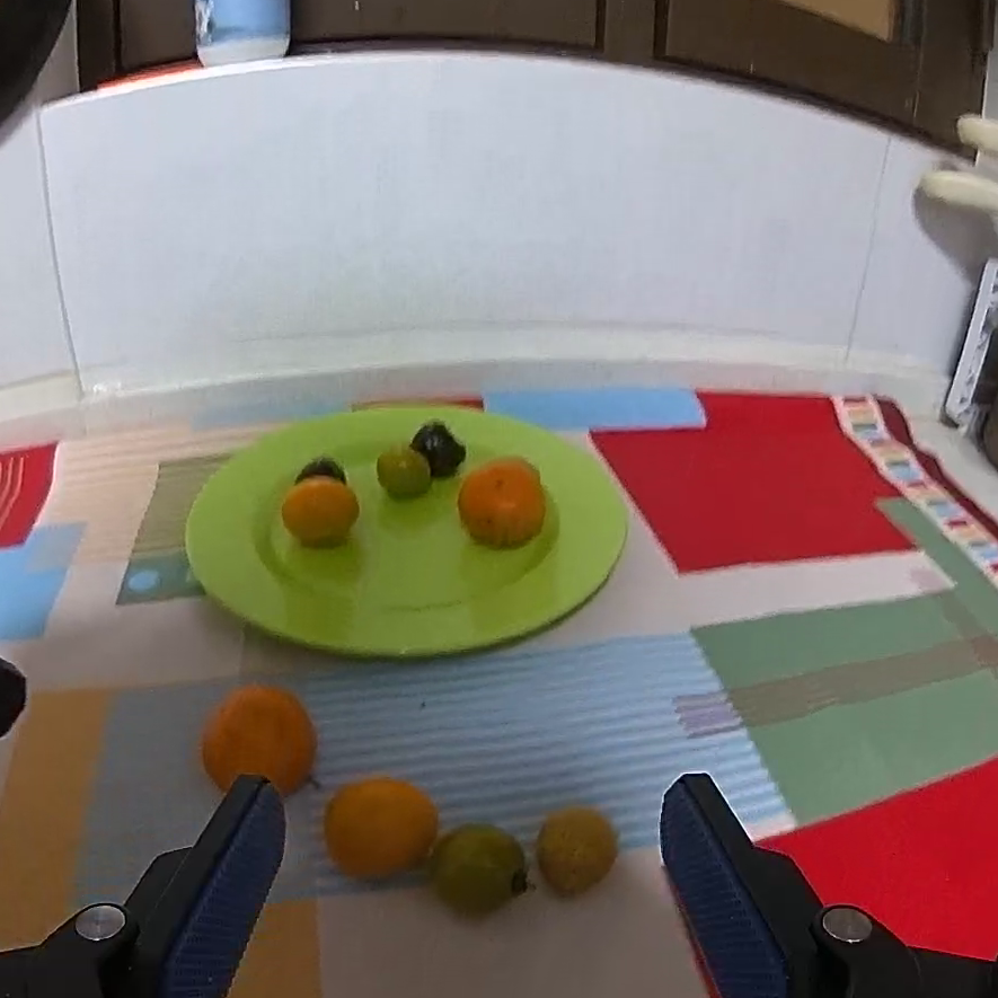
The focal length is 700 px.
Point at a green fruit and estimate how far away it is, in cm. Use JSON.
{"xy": [479, 871], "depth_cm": 18.9}
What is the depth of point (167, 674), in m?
0.272
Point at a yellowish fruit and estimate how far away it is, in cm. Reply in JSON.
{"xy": [575, 848], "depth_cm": 19.6}
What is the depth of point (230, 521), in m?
0.333
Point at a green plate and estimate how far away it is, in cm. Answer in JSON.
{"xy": [575, 566], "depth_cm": 31.1}
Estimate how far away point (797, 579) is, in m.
0.334
